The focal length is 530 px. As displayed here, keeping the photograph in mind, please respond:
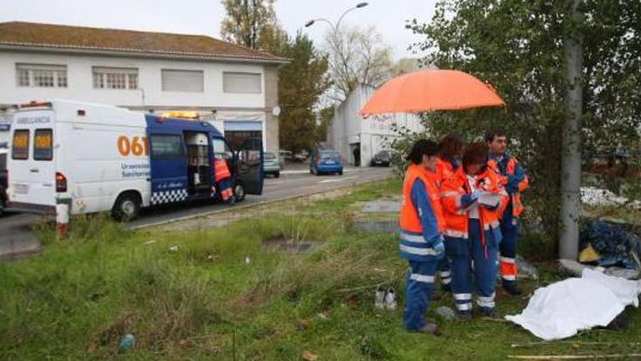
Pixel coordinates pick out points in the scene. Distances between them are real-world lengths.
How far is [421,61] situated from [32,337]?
553 cm

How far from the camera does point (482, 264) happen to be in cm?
480

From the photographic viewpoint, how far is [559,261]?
6.24 meters

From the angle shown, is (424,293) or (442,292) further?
(442,292)

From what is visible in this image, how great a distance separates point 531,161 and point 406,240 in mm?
3024

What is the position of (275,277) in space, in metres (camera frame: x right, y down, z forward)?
(-0.45, 0.96, 5.26)

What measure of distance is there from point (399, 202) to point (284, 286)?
927 centimetres

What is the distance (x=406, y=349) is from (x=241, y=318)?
147cm

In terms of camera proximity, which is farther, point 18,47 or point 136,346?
point 18,47

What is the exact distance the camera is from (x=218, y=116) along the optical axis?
1197 inches

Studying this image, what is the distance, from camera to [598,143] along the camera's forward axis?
6.09 m

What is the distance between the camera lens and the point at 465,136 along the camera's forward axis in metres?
6.57

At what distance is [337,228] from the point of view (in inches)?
343

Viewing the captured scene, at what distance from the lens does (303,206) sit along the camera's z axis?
13.3 metres

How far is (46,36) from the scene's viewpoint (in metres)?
28.5

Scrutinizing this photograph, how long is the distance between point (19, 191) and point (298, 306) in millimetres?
8006

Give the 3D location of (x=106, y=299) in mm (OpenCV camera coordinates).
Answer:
(-2016, 1119, 4997)

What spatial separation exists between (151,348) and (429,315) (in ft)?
8.02

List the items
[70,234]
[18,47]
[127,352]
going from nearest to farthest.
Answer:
[127,352] < [70,234] < [18,47]

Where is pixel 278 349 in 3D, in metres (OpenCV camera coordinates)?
(-0.31, 1.25, 3.90)

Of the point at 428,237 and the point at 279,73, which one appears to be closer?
the point at 428,237

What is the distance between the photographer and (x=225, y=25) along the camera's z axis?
4471 centimetres

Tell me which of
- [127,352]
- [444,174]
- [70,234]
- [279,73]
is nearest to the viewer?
[127,352]
